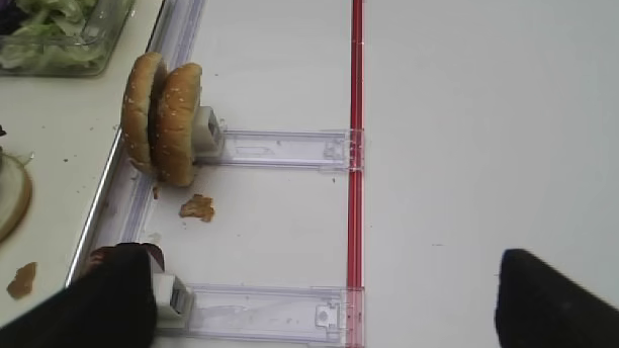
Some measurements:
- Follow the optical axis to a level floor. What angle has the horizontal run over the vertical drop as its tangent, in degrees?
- 32 degrees
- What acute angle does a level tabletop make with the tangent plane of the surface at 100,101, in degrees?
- 1 degree
